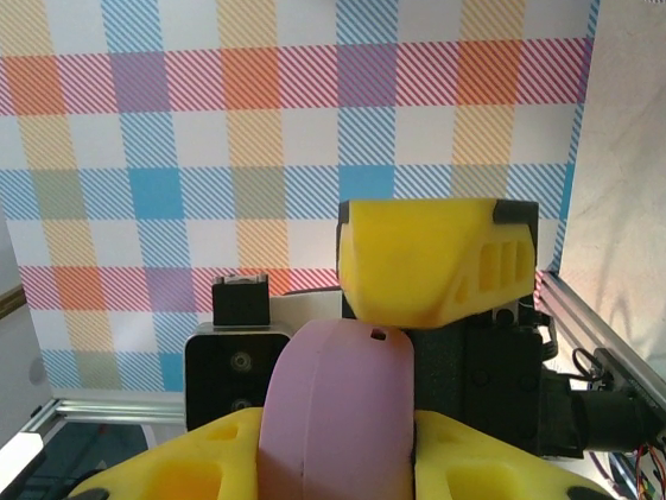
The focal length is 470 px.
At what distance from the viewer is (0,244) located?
1.957 meters

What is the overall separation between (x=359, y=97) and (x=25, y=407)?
2.521 m

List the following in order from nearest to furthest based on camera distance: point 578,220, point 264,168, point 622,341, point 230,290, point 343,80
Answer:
point 230,290 → point 622,341 → point 578,220 → point 343,80 → point 264,168

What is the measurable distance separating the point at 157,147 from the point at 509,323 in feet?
2.318

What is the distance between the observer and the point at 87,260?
2.743 ft

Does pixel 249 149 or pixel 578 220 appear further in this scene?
pixel 249 149

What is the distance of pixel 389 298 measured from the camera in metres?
0.097

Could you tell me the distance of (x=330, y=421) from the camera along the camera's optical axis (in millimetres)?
78

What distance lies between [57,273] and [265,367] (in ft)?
2.740

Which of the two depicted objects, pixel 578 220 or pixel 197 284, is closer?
pixel 578 220

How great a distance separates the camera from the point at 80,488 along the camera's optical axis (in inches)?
2.45

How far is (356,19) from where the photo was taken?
0.672 m

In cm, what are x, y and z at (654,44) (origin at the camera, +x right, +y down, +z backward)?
(32.6, -20.8, -47.6)

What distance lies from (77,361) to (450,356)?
94.4 cm

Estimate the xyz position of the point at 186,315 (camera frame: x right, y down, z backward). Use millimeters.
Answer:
(-268, 120, -851)

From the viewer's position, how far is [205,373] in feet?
0.558

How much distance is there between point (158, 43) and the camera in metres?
0.704
